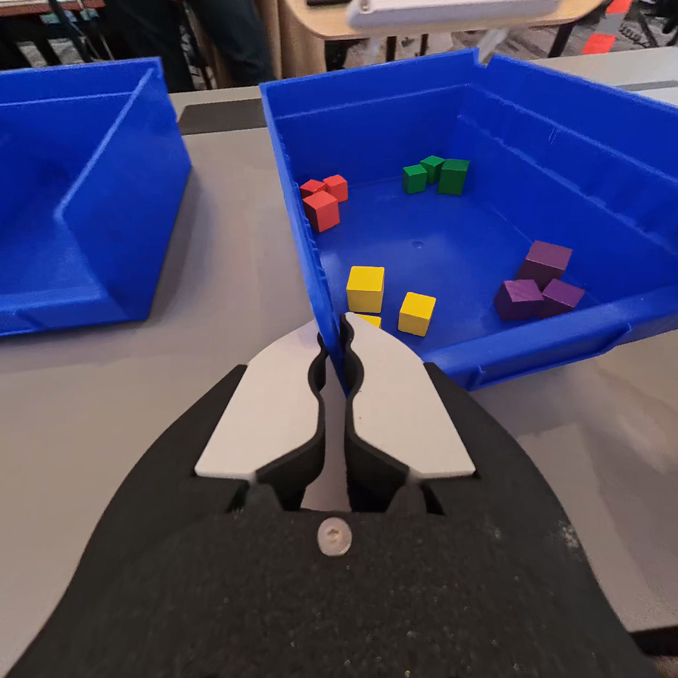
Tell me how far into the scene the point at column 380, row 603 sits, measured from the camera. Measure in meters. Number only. 0.042
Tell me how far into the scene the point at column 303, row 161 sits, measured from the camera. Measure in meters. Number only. 0.301
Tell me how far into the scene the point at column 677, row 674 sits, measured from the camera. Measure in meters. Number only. 0.128
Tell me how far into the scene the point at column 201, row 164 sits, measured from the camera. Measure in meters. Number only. 0.382
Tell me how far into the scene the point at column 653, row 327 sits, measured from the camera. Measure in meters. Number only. 0.141
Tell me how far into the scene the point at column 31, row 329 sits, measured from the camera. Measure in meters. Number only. 0.210
